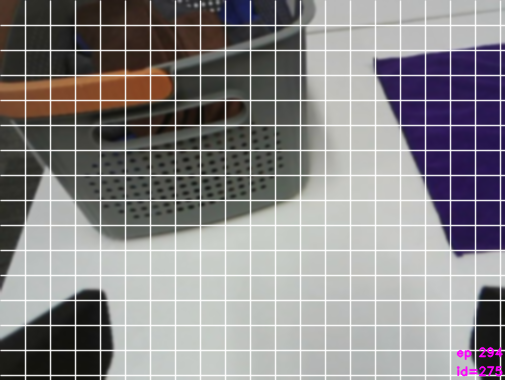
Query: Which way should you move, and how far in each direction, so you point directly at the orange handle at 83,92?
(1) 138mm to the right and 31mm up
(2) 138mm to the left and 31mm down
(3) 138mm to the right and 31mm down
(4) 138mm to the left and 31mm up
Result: (4) 138mm to the left and 31mm up
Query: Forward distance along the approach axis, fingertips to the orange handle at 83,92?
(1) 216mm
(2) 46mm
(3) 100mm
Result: (1) 216mm
